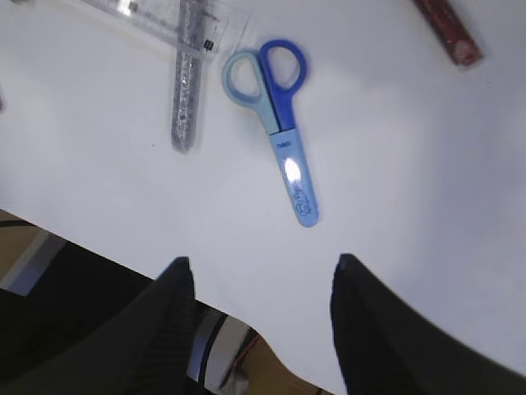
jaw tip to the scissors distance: 0.15 meters.
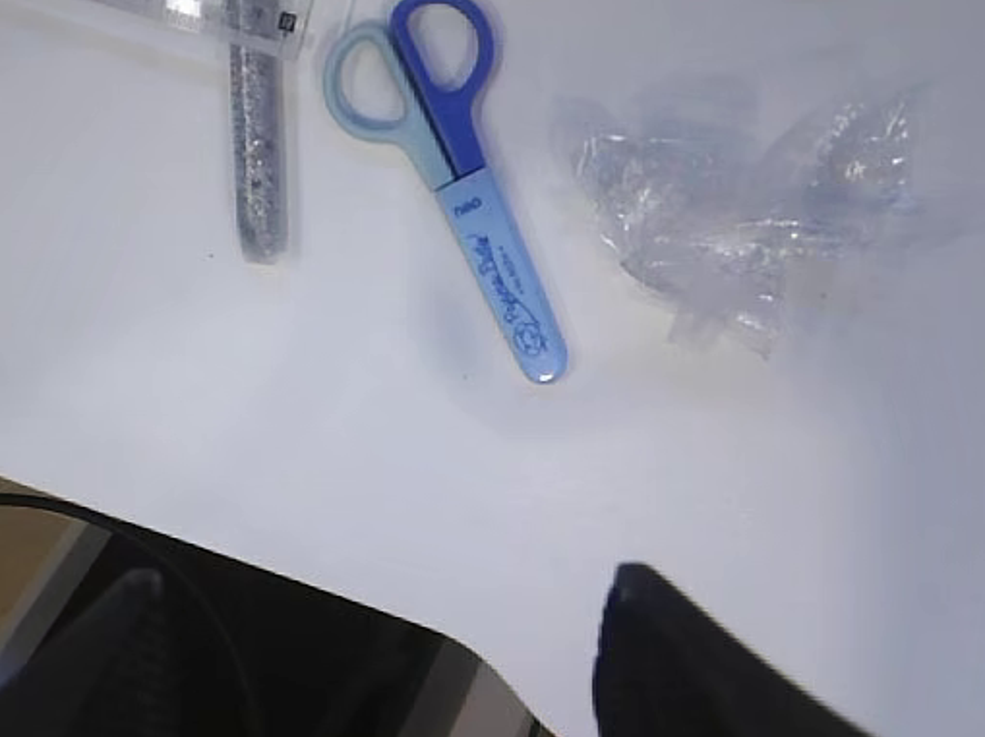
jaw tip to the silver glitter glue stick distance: 0.22 meters.
